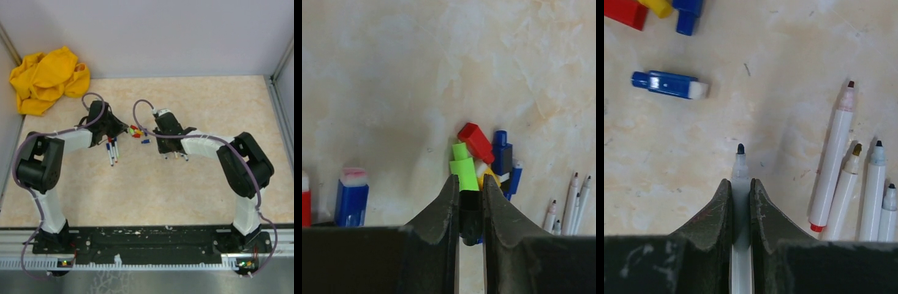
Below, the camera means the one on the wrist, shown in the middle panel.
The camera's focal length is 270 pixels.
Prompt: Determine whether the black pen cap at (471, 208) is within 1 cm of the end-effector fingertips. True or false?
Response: false

